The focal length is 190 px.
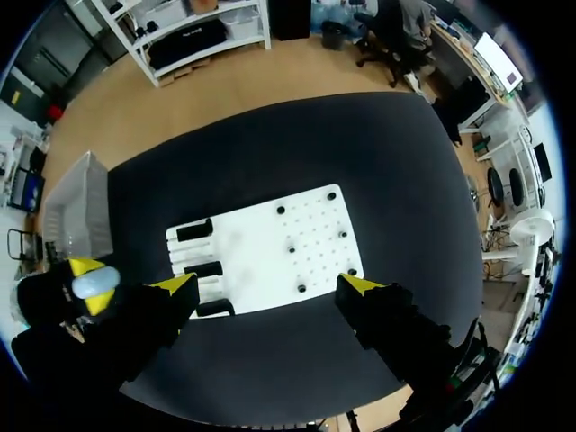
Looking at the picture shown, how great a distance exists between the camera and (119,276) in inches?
11.01

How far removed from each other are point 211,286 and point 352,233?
235 mm

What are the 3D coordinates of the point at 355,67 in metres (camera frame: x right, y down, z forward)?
(0.729, -1.292, 1.256)

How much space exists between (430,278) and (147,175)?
598 millimetres

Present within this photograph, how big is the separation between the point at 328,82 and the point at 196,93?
1.070 meters

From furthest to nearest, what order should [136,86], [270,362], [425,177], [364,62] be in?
[136,86] > [364,62] > [425,177] > [270,362]

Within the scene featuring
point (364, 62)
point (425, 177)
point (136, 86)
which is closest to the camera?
point (425, 177)

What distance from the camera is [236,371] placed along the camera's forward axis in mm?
243

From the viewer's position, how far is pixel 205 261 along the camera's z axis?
0.277 meters

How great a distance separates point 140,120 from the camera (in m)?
1.250

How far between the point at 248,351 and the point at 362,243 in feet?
0.853

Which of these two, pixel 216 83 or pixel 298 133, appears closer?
pixel 298 133

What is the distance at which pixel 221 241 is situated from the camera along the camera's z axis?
0.283 meters

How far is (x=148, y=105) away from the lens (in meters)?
1.277

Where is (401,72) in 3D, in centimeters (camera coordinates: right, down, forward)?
(115.2, -125.8, 109.8)

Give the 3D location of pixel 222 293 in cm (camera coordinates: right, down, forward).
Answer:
(-8.2, 13.0, 26.8)

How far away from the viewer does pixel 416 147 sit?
30.8 centimetres

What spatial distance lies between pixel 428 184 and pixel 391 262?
18.2cm

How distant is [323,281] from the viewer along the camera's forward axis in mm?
266

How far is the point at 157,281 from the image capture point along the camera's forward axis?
276 millimetres

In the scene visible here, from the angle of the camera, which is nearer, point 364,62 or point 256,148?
point 256,148

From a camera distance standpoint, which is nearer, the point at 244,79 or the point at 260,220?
the point at 260,220

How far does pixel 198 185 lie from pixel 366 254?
0.989 feet
